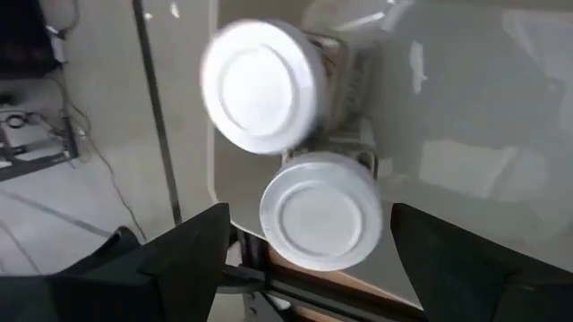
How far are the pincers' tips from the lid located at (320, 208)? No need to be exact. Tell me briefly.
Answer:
2 cm.
